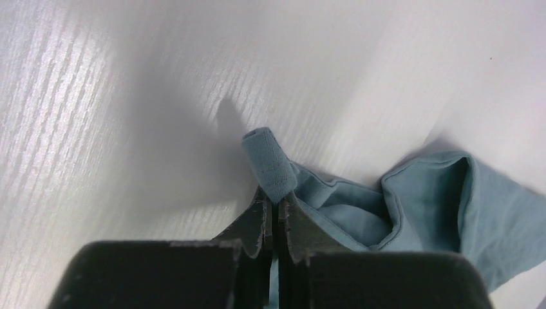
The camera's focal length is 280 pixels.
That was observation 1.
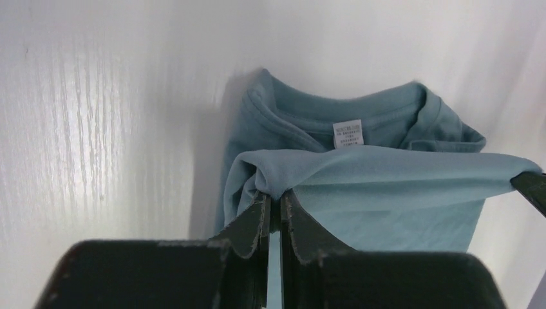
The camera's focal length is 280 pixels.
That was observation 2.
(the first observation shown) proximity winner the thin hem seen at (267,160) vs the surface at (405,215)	the thin hem seen at (267,160)
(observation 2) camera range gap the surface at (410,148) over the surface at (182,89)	86 millimetres
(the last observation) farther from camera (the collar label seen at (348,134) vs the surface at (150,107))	the collar label seen at (348,134)
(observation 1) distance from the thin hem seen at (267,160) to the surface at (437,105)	137 millimetres
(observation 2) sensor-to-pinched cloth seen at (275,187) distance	132 millimetres
